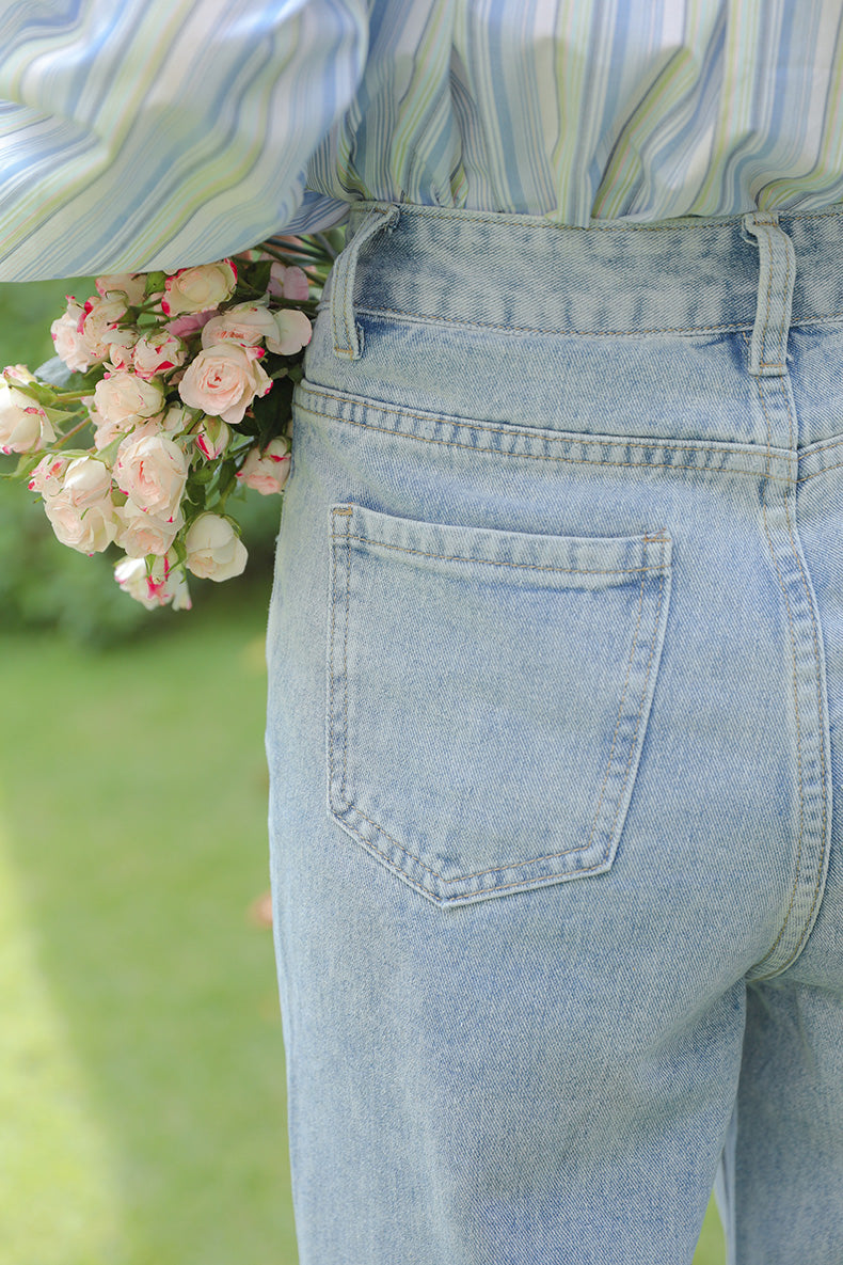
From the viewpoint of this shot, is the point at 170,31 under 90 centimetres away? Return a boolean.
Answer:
True
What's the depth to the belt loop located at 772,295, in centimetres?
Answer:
71.1
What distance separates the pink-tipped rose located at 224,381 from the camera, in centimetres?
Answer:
78.1
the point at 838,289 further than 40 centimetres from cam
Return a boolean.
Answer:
True
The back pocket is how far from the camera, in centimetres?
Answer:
71.6
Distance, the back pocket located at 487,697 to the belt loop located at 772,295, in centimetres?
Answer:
19.5
